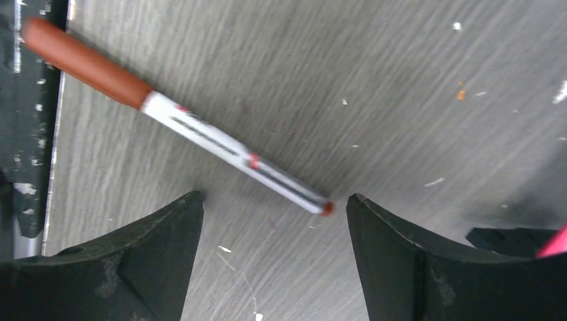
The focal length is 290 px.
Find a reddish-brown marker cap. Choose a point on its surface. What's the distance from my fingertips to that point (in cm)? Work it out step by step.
Where the fingertips would meet: at (274, 199), depth ≈ 14.9 cm
Reddish-brown marker cap: at (69, 55), depth ≈ 10.0 cm
Forward = object depth − fingertip depth = 10.0 − 14.9 = -4.9 cm
Right of the fingertips ≈ -7.0 cm
Down from the fingertips ≈ -5.6 cm
Distance = √(forward² + right² + down²) = √((-4.9)² + (-7.0)² + (-5.6)²) = 10.2 cm
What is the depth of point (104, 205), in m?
0.152
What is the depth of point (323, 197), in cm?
15.3
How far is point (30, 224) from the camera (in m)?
0.155
